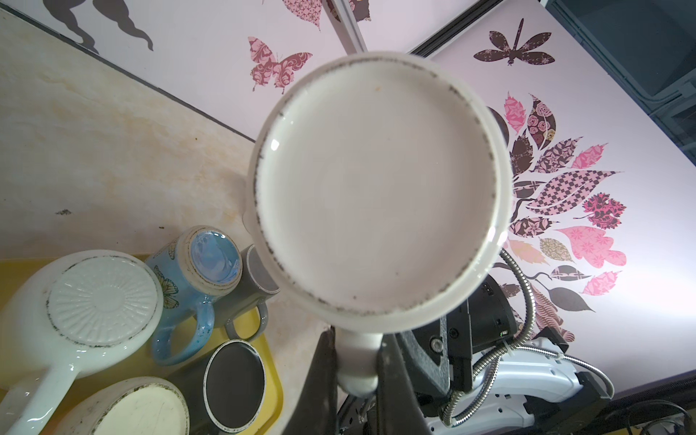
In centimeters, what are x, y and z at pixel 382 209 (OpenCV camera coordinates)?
(0.8, 0.0, 6.2)

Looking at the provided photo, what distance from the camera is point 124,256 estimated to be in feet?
0.758

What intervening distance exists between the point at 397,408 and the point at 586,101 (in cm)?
91.3

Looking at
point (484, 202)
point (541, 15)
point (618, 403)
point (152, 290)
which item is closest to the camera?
point (484, 202)

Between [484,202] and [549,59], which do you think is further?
[549,59]

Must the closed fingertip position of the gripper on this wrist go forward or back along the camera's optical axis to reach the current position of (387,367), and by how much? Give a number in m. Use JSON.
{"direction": "back", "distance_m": 0.027}

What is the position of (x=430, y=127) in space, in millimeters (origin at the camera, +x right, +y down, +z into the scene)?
(20, -19, 61)

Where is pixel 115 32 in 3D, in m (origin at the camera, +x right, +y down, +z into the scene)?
(-0.427, -0.295, 0.437)

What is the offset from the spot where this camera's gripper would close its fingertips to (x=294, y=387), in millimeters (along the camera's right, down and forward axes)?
(-105, 258, 351)

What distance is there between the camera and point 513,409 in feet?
1.117

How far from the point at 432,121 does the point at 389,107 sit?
1.1cm

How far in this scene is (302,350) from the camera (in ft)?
1.666

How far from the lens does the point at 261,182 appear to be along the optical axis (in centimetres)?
6.3

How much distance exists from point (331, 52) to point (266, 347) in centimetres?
71.9

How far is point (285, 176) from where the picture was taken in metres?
0.064

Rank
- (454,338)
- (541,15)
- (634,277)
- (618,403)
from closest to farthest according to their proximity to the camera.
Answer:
1. (454,338)
2. (618,403)
3. (634,277)
4. (541,15)

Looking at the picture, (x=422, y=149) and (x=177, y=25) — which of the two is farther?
(x=177, y=25)

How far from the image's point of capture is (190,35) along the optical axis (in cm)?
50.3

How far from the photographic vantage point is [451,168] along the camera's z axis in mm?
61

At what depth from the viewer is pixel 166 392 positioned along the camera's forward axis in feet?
0.669

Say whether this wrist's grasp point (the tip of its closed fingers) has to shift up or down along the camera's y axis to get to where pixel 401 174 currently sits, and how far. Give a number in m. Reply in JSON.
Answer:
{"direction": "up", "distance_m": 0.059}

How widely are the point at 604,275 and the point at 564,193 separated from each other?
0.206 meters

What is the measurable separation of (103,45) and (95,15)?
0.046 metres

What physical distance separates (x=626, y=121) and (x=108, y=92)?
112.5cm

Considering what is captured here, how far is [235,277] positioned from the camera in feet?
0.976

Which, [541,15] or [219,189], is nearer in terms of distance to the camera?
[219,189]

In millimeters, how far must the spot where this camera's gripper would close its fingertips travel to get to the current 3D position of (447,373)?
93
